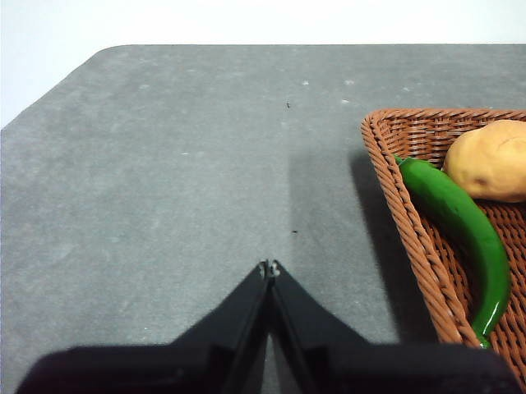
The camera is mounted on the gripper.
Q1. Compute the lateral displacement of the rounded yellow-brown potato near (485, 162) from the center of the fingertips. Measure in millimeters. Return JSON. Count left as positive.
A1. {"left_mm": -163}

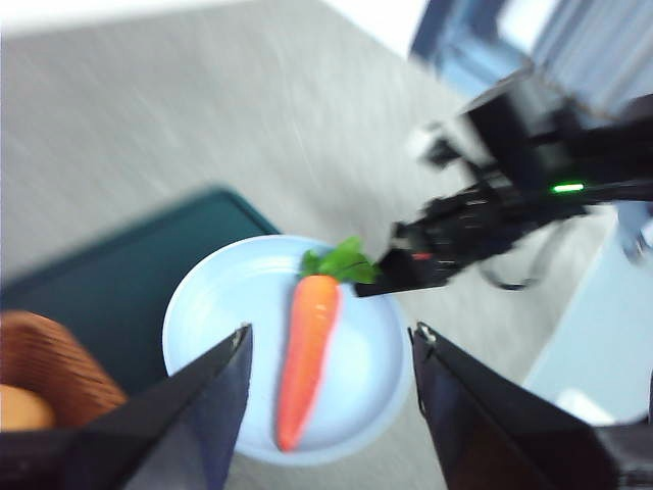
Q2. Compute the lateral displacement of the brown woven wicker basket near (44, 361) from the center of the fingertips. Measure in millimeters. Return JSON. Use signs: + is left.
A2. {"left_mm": 209}

